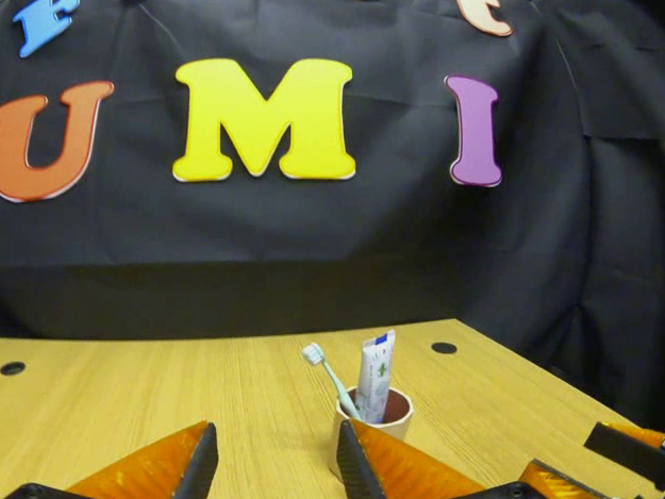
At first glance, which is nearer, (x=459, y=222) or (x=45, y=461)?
(x=45, y=461)

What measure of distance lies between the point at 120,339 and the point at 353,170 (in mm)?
612

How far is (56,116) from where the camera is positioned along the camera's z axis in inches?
19.14

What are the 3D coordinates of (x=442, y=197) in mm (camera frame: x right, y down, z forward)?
(243, -135, 722)

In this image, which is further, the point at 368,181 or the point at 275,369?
the point at 368,181

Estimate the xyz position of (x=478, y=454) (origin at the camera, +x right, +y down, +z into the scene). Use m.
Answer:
(0.207, 0.291, 0.342)

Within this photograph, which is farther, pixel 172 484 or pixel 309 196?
pixel 309 196

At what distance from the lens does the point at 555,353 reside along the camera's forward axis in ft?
2.67

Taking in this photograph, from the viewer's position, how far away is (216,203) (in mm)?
599

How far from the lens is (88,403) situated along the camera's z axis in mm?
351

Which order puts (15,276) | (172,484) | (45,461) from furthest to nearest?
(15,276) → (45,461) → (172,484)

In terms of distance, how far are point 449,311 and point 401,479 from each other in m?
0.75

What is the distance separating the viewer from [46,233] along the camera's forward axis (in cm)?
49.2

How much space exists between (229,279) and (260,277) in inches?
2.33

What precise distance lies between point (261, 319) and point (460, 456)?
18.21 inches

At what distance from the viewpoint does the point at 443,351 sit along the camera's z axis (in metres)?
0.66

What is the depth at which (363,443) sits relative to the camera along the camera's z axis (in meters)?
0.12

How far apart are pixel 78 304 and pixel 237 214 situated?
1.252ft

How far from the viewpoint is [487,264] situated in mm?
777

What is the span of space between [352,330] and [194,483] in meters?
0.66

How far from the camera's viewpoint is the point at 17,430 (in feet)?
0.78

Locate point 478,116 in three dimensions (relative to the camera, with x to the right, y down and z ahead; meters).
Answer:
(0.345, -0.357, 0.689)

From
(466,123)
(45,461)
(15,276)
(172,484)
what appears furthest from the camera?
(466,123)
